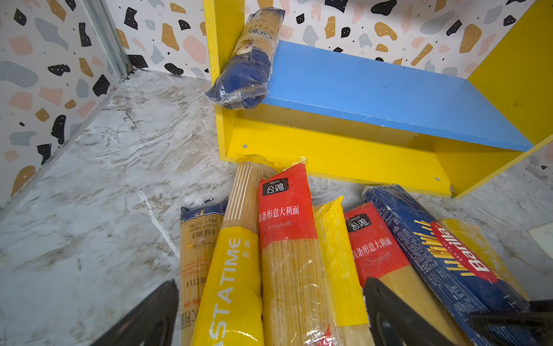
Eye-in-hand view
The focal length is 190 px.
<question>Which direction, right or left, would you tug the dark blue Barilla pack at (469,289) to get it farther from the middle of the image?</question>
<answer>Right.</answer>
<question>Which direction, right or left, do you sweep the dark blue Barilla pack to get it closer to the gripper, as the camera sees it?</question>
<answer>Left.</answer>
